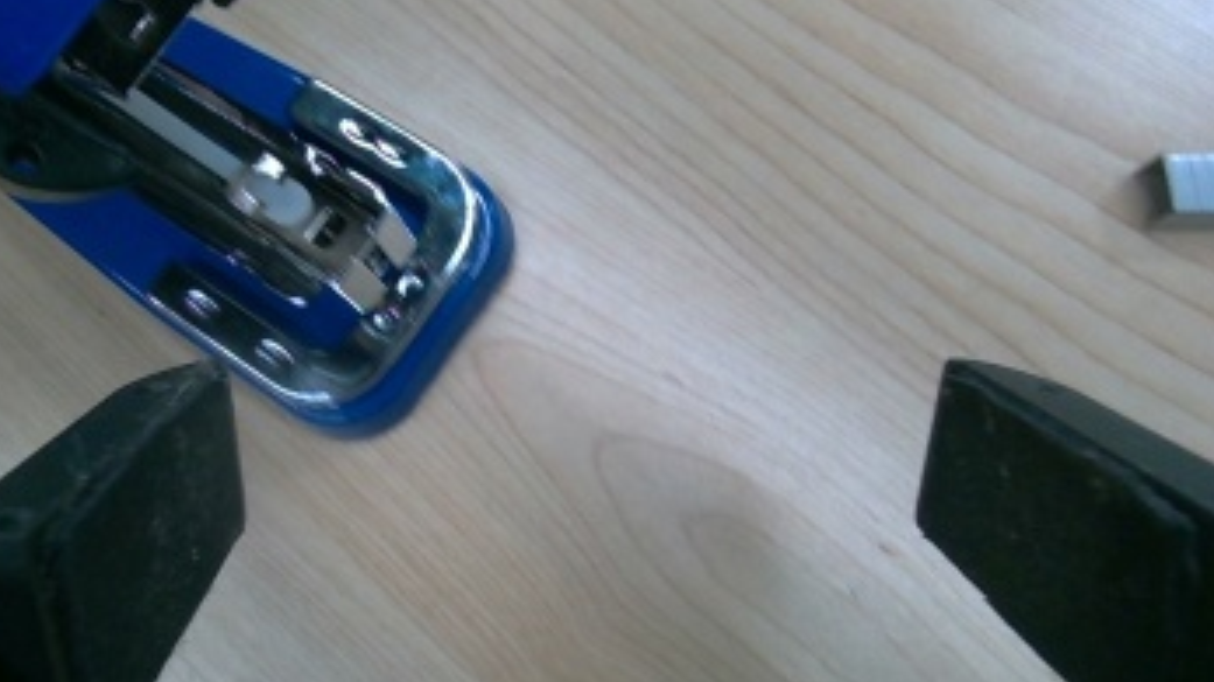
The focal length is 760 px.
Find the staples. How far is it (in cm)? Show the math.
Pixel: (1205, 187)
Edges: (1200, 152), (1200, 229)
Size in pixels = 229 - 152 = 77 px
Physical size ≈ 1.5 cm
Distance = focal length × physical size / size in pixels = 760 × 1.5 / 77 = 14.8 cm
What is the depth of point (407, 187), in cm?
14.8
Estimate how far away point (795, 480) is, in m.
0.140
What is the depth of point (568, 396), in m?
0.146
